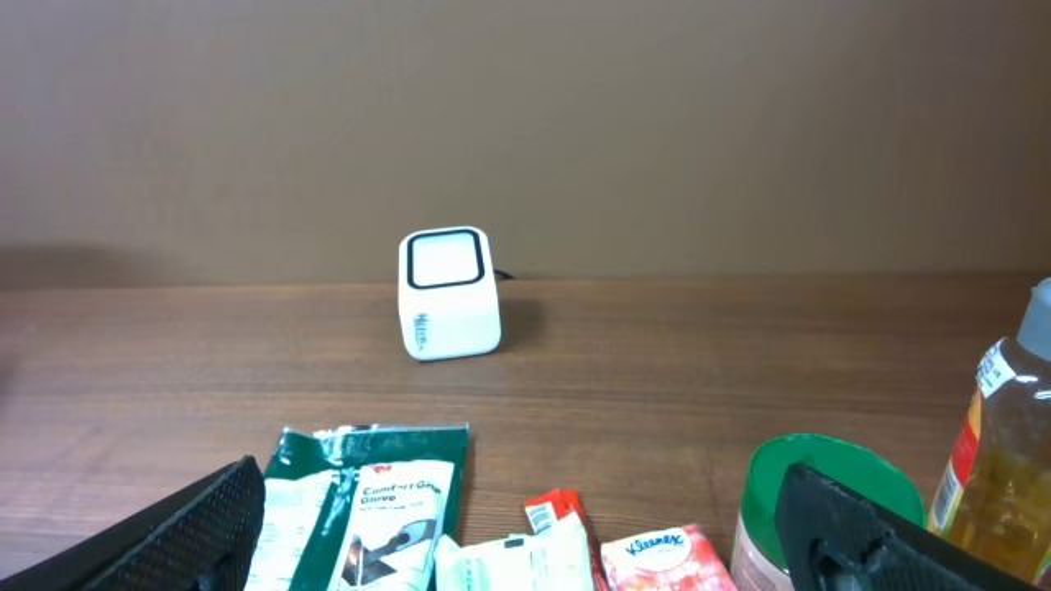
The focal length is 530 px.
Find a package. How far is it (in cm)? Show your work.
Position in the image: (659, 560)
Edge pixels: (603, 558), (718, 558)
Size in the image = 718 - 603 = 115 px
Real size ~ 5.5 cm
Depth = focal length * real size / size in the image = 530 * 5.5 / 115 = 25.3 cm
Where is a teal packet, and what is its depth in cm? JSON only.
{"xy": [363, 481], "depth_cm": 35.1}
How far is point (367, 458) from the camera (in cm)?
37.1
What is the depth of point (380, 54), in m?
0.544
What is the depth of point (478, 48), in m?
0.530
